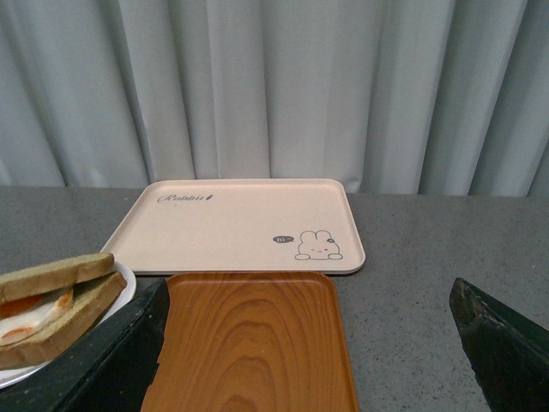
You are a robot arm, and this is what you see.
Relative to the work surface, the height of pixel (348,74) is twenty-two centimetres.
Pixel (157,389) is zero centimetres above the work surface.
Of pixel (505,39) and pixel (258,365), pixel (258,365) is lower.
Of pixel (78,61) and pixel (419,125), pixel (419,125) is lower.
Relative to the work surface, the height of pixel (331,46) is twenty-six centimetres.
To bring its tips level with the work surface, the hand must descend twenty-four centimetres.
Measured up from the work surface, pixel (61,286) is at seven centimetres.
